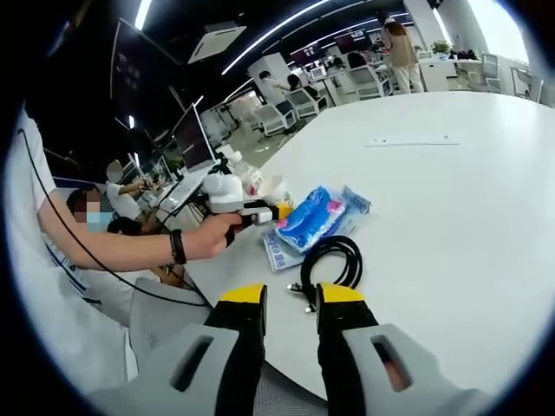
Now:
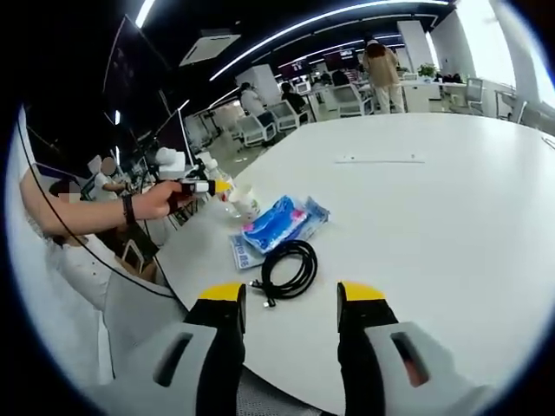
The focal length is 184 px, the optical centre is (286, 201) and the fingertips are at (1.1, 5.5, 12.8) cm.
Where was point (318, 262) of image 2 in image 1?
[363, 259]
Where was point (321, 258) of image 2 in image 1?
[364, 254]
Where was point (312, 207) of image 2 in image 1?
[350, 197]
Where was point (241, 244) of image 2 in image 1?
[275, 243]
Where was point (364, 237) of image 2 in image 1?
[409, 228]
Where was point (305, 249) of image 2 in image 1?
[348, 245]
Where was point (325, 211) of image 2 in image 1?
[366, 201]
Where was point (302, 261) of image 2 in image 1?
[345, 260]
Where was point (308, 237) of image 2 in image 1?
[349, 231]
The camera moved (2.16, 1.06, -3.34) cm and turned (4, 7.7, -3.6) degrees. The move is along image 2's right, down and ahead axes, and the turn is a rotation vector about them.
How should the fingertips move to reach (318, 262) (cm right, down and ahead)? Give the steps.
Match in image 1: (363, 259)
Lens distortion: too large to triangulate
Estimated depth ~ 29.1 cm
Right of the camera ~ 5.4 cm
Down from the camera ~ 10.2 cm
Offset = (right, down, depth) - fingertips = (5.4, 10.2, 29.1) - (1.1, 5.5, 12.8) = (4.3, 4.7, 16.3) cm
Between the fingers? no
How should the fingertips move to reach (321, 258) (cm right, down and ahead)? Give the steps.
Match in image 1: (364, 254)
Lens distortion: too large to triangulate
Estimated depth ~ 29.7 cm
Right of the camera ~ 5.9 cm
Down from the camera ~ 9.7 cm
Offset = (right, down, depth) - fingertips = (5.9, 9.7, 29.7) - (1.1, 5.5, 12.8) = (4.8, 4.2, 16.9) cm
Between the fingers? no
